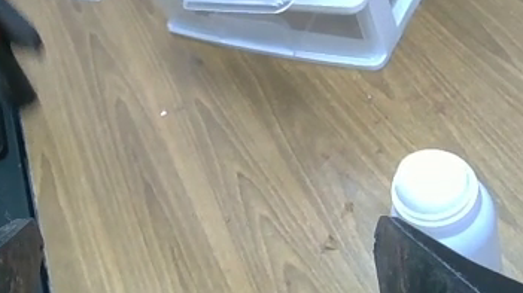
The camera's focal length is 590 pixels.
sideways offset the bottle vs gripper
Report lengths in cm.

right by 8.6 cm

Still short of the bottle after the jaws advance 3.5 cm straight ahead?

yes

